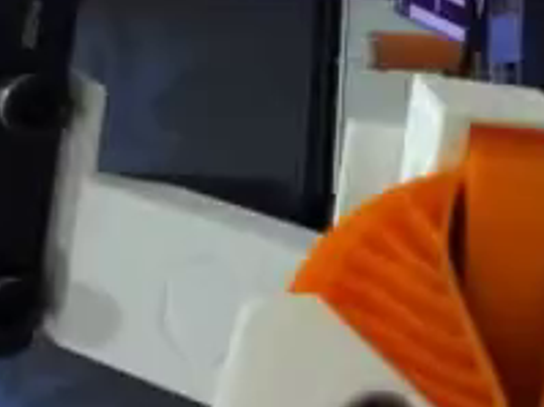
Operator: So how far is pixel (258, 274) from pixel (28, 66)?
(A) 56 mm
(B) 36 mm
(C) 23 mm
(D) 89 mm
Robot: (D) 89 mm
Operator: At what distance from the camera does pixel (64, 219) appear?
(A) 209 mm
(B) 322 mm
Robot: (B) 322 mm
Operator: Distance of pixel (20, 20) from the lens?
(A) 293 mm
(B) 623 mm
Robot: (A) 293 mm
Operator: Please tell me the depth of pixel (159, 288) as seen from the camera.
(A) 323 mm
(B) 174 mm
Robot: (A) 323 mm
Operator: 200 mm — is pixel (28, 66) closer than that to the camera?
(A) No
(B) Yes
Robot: (A) No
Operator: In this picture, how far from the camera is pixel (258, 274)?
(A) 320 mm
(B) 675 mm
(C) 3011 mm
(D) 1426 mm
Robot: (A) 320 mm
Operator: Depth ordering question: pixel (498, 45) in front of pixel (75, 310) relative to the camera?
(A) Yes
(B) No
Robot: (B) No
